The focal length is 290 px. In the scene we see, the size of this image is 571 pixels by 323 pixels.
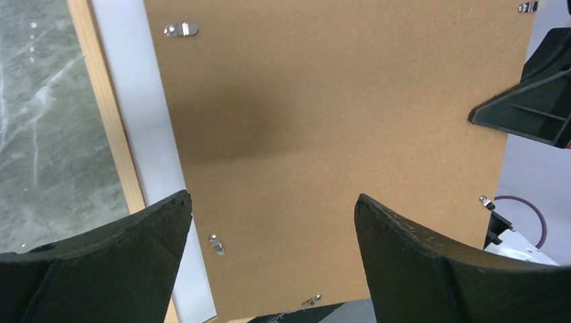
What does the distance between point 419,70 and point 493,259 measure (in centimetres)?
20.9

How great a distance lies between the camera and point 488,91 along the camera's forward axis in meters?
0.255

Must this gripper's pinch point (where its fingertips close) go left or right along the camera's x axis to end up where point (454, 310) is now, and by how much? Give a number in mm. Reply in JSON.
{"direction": "right", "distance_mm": 43}

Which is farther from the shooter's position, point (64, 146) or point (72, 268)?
point (64, 146)

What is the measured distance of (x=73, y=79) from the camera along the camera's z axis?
267 mm

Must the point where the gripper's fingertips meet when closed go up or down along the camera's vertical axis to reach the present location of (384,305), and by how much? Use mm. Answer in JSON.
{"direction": "down", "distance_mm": 34}

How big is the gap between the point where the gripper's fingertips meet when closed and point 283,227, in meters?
0.138

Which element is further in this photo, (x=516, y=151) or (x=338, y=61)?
(x=516, y=151)

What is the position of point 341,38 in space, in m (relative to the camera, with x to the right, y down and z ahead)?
(0.044, -0.097, 0.224)

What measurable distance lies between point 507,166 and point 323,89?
2.060 ft

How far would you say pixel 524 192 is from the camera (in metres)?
0.633

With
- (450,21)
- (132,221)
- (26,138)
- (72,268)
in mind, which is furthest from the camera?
(26,138)

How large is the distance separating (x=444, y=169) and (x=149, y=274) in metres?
0.272

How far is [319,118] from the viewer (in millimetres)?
245

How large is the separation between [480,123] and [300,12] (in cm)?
18.5

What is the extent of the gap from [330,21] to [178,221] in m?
0.180

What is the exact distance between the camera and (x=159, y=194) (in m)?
0.315

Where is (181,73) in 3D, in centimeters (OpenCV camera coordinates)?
(-7.7, -6.6, 21.5)

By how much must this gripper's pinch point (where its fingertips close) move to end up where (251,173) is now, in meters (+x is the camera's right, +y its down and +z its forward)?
(-0.023, -0.008, 0.105)

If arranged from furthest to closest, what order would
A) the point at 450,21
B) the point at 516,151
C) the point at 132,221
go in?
the point at 516,151, the point at 450,21, the point at 132,221

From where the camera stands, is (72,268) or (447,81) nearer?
(72,268)

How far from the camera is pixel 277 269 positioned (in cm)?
29.7

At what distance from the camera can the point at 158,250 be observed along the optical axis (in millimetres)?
110

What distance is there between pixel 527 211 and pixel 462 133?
0.541m

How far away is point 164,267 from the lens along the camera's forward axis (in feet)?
0.376

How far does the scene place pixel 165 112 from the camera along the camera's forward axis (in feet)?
1.023

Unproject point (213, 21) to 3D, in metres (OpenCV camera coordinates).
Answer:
(-0.051, -0.101, 0.206)
